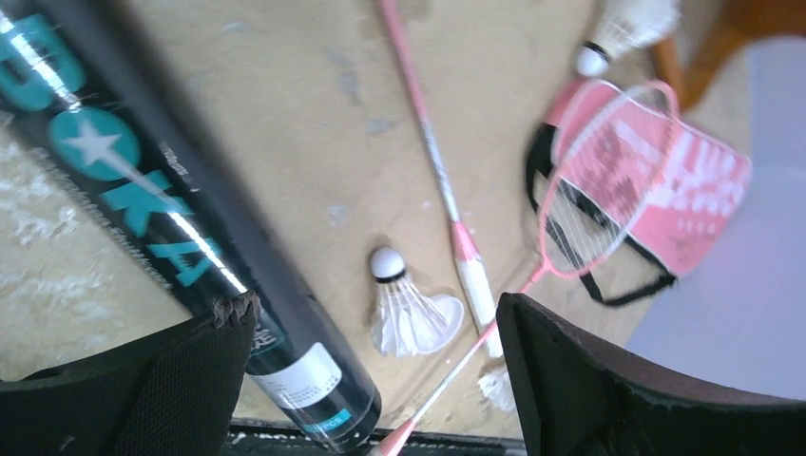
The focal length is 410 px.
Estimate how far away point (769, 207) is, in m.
0.812
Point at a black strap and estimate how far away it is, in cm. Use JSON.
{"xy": [538, 159], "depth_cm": 38.6}
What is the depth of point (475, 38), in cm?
30.8
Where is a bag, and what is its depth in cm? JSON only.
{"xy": [695, 199], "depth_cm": 64.3}
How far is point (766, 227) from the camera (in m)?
0.802
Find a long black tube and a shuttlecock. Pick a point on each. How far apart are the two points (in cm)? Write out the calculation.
Long black tube: pixel (96, 125), depth ≈ 16.8 cm
Shuttlecock: pixel (418, 320), depth ≈ 34.2 cm
Offset across the image ≈ 18.2 cm
Depth offset = 34.2 - 16.8 = 17.4 cm
Distance = √(offset across the image² + depth offset²) = √(18.2² + 17.4²) = 25.2 cm
